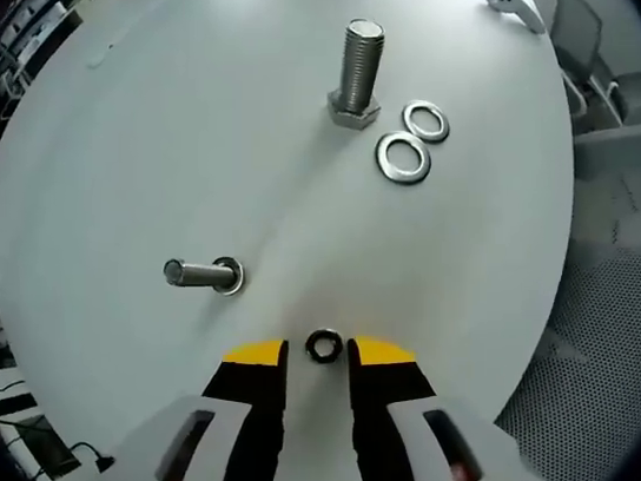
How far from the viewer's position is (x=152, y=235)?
0.438 feet

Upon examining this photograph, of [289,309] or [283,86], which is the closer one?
[289,309]

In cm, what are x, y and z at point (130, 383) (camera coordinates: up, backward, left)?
(-10.5, -11.7, 13.5)

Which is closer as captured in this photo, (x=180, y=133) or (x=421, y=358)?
(x=421, y=358)

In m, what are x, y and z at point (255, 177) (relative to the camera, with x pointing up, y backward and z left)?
(0.037, -0.139, 0.038)

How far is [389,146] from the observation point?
14.1 centimetres

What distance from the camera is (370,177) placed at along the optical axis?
139mm

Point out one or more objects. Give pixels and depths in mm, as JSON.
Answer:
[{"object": "upright stud", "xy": [357, 70], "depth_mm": 101}, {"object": "table", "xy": [157, 131], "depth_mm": 146}]

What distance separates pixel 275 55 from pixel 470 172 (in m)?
0.170

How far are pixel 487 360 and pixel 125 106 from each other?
0.353 meters

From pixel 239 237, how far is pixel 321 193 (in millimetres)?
51

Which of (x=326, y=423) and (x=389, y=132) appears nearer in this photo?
(x=326, y=423)

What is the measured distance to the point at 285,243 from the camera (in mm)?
133

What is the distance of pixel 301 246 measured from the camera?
0.437ft

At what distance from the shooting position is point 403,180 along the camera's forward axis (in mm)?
137

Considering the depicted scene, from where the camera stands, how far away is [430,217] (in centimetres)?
13.6

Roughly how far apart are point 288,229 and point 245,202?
30 mm

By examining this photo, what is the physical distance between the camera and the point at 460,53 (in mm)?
161
